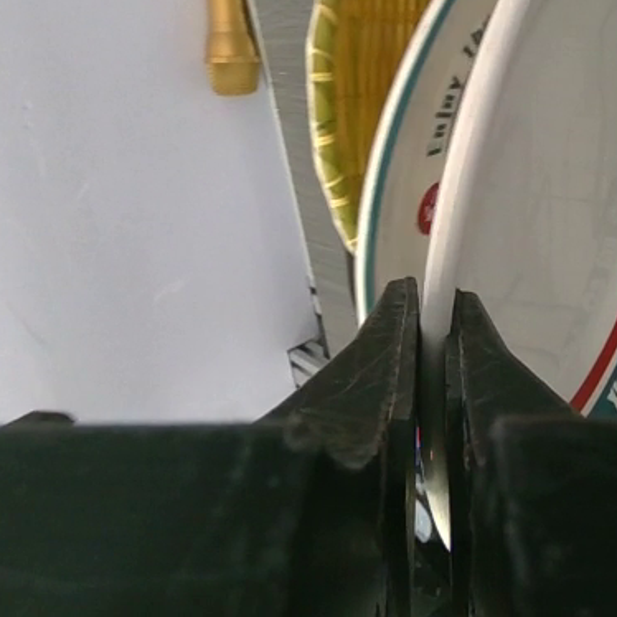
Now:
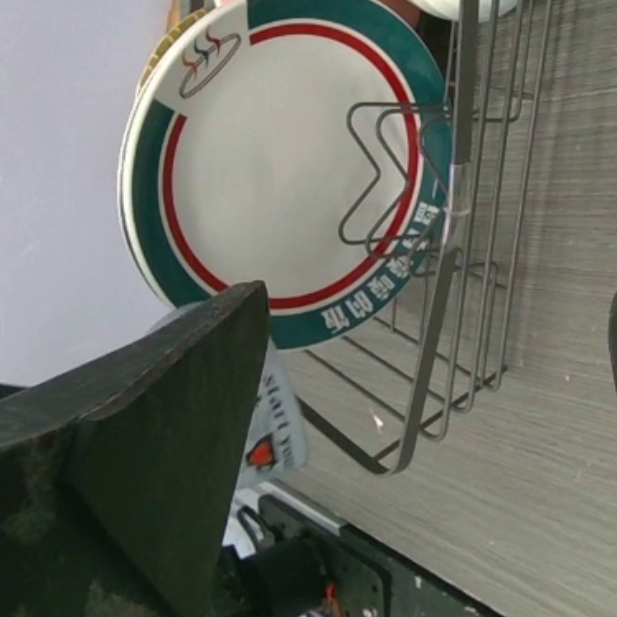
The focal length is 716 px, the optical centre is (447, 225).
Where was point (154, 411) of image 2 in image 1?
on the gripper
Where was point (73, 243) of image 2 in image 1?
[137, 172]
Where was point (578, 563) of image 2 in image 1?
out of view
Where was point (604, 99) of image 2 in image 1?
out of view
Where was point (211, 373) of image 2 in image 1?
on the gripper
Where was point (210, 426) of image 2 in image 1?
on the gripper
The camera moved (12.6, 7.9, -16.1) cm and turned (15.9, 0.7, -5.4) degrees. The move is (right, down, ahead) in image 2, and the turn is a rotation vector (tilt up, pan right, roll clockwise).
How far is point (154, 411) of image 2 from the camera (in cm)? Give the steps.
In image 1: it moves with the camera, so can't triangulate
Depth ≈ 9.3 cm
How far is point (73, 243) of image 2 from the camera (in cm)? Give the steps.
In image 1: (137, 172)
Lens distortion: small
Corrected for the turn = (137, 172) rotated by (-15.9, -0.7, 5.4) degrees = (120, 342)
Shift in y = 342 - 243 = 99 px
Pixels from centre = 342 - 225 = 117 px
Depth = (focal length · move down - pixels from centre · move ahead) / shift = (716 · 7.9 - 117 · (-16.1)) / 99 = (5656.4 - (-1883.7)) / 99 = 7540.1 / 99 = 76.2 cm
